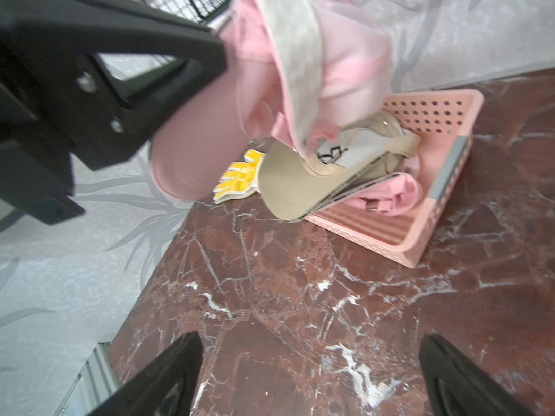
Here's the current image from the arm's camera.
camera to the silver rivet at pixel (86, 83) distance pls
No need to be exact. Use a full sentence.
The photo places the silver rivet at pixel (86, 83) at a depth of 10 cm.
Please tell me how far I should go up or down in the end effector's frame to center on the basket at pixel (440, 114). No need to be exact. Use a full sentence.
The gripper's vertical error to the basket at pixel (440, 114), expressed in its own frame, is 5 cm up.
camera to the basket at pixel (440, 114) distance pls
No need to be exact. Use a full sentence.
The photo places the basket at pixel (440, 114) at a depth of 33 cm.
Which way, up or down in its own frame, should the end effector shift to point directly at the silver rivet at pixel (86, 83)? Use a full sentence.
For pointing at the silver rivet at pixel (86, 83), the required vertical shift in the gripper's frame is up.
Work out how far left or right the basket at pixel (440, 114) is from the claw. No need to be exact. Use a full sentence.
The TCP must translate sideways to align with the basket at pixel (440, 114), by 18 cm right.
